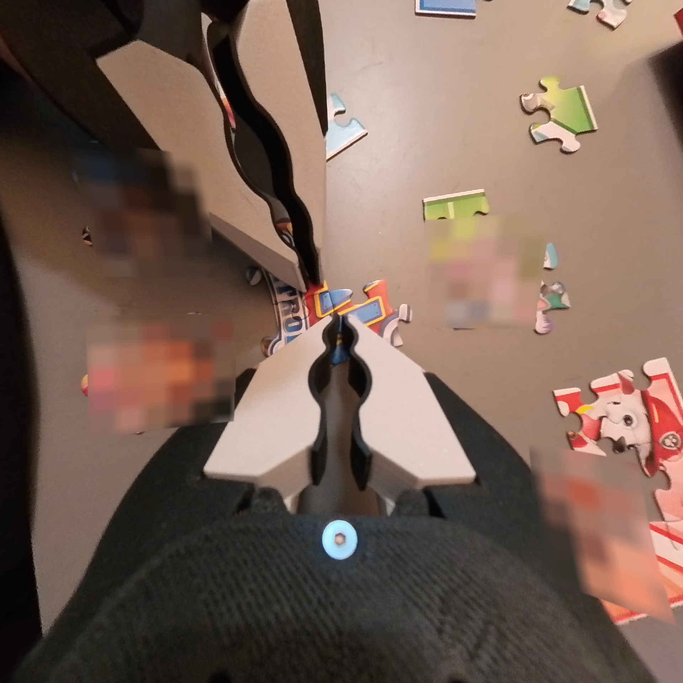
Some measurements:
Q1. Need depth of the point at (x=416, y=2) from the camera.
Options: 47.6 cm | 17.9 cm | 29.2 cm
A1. 17.9 cm

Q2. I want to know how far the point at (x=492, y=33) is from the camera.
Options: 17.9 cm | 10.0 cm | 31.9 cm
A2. 17.9 cm

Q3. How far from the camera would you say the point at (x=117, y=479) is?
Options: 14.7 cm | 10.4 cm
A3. 14.7 cm

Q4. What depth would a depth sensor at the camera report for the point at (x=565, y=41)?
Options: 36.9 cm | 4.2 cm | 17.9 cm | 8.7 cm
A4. 17.9 cm

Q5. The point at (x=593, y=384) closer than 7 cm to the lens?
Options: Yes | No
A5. No

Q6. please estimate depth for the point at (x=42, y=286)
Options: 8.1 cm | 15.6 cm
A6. 15.6 cm

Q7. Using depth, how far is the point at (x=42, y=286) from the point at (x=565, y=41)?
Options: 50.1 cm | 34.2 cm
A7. 34.2 cm

